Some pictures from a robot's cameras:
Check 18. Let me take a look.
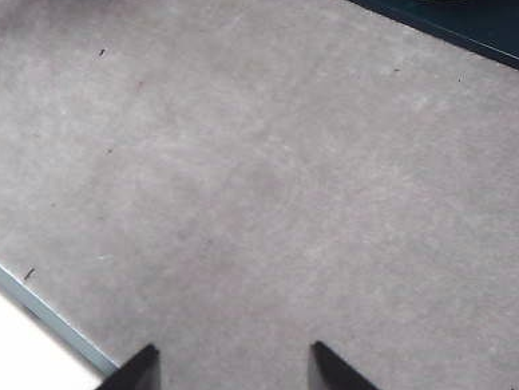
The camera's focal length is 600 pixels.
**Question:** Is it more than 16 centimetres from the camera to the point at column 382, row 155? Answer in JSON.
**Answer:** {"answer": true}

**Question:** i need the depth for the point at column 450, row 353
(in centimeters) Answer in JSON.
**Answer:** {"answer_cm": 28.8}

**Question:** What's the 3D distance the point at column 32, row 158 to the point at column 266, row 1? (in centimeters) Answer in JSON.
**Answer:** {"answer_cm": 18.4}

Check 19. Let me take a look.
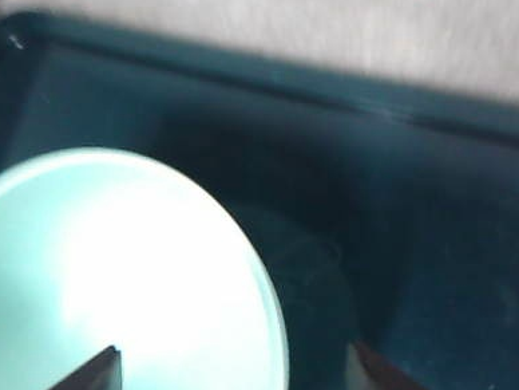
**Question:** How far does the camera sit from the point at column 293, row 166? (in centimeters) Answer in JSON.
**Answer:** {"answer_cm": 21.3}

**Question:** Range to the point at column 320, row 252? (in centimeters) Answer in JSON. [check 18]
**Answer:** {"answer_cm": 32.2}

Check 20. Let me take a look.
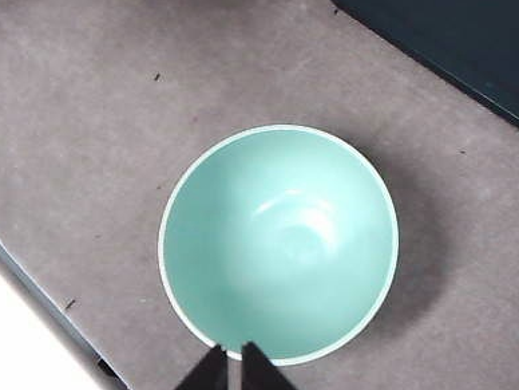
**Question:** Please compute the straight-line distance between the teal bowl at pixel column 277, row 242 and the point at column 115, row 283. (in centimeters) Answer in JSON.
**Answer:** {"answer_cm": 10.6}

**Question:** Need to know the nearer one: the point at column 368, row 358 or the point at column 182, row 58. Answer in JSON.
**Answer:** {"answer": "point at column 368, row 358"}

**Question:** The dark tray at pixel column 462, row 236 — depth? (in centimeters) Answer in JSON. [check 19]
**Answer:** {"answer_cm": 19.4}

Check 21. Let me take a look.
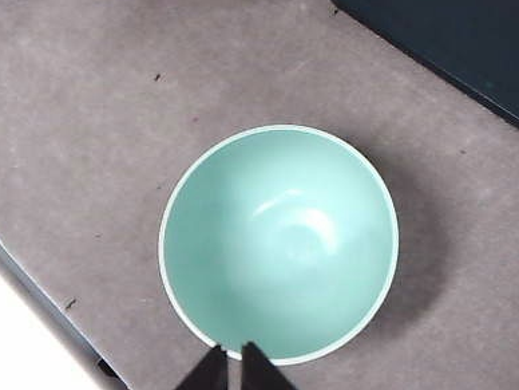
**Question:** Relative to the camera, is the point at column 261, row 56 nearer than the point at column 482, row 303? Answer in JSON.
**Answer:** {"answer": false}

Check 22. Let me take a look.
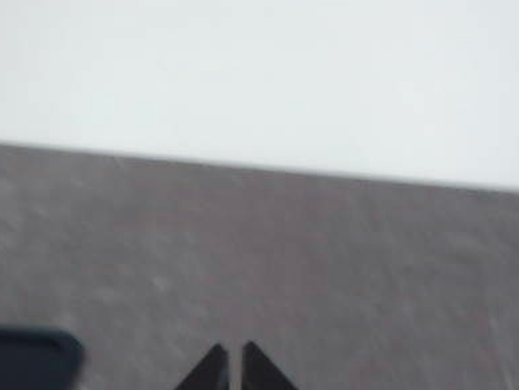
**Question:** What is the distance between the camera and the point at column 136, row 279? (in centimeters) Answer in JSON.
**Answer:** {"answer_cm": 50.6}

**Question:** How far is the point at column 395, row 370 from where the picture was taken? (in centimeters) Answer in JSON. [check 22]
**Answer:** {"answer_cm": 44.1}

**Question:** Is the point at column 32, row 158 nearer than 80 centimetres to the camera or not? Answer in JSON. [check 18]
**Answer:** {"answer": true}

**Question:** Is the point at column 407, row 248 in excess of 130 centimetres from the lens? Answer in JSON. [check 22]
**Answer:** {"answer": false}

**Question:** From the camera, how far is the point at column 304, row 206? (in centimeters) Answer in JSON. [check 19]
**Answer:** {"answer_cm": 21.0}

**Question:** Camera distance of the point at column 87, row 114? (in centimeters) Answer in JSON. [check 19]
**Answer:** {"answer_cm": 24.3}

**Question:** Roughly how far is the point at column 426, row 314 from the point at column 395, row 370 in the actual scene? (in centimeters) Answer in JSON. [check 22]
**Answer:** {"answer_cm": 8.5}

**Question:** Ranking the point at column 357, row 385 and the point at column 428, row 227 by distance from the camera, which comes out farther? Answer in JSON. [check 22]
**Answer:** {"answer": "point at column 428, row 227"}

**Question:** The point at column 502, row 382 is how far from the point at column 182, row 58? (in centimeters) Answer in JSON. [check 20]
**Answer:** {"answer_cm": 27.0}

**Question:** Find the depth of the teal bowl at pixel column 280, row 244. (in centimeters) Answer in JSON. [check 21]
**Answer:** {"answer_cm": 34.5}

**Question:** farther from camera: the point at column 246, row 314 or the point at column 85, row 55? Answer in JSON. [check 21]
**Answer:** {"answer": "point at column 85, row 55"}

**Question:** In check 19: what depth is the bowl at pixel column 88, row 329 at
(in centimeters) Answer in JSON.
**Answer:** {"answer_cm": 21.8}

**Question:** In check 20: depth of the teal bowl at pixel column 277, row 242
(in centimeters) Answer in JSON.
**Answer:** {"answer_cm": 34.4}

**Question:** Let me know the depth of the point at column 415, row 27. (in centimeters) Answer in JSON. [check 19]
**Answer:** {"answer_cm": 21.2}

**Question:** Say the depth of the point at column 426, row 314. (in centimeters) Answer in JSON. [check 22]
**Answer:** {"answer_cm": 51.0}

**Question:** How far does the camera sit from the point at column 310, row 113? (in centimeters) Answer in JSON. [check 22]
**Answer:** {"answer_cm": 71.9}

